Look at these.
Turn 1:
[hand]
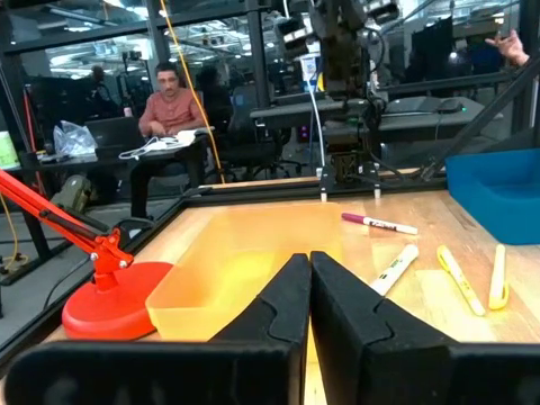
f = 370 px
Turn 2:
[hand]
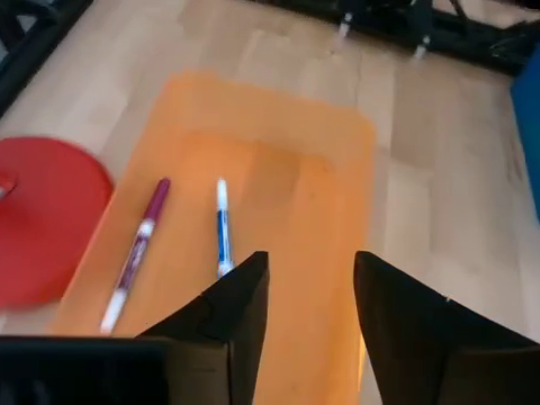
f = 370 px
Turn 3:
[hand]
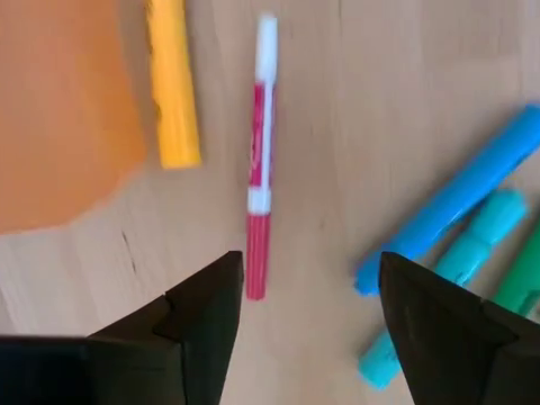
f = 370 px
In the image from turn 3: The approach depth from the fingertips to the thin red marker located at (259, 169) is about 7 centimetres.
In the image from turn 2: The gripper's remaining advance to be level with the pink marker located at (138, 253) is 17 centimetres.
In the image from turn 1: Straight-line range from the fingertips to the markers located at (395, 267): 36 centimetres.
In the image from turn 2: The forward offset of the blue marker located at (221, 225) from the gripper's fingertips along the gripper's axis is 20 centimetres.
